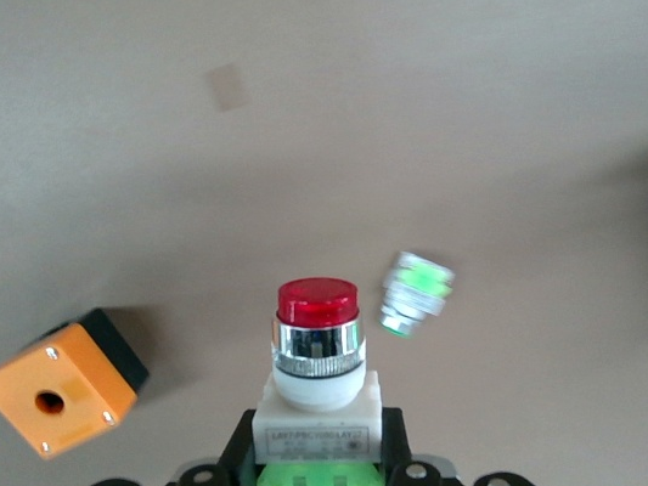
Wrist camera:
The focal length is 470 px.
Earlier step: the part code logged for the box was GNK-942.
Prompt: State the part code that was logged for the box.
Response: GNK-942

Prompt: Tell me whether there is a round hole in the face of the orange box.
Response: Yes, the orange face has a round hole in it.

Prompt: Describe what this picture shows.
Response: A gripper holds a red-capped push button with a white base above a plain grayish surface, where an orange and black box and a small green and silver part are lying.

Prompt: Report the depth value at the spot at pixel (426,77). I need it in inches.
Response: Along the camera's viewing axis, the spot at pixel (426,77) is 13.3 inches out.

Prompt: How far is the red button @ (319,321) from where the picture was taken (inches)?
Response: In camera coordinates, the red button @ (319,321) has a depth of 5.3 inches.

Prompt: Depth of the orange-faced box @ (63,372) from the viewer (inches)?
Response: From the lens, the orange-faced box @ (63,372) is about 13.5 inches away.

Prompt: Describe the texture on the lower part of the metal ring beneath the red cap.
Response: It has a ridged, knurled texture.

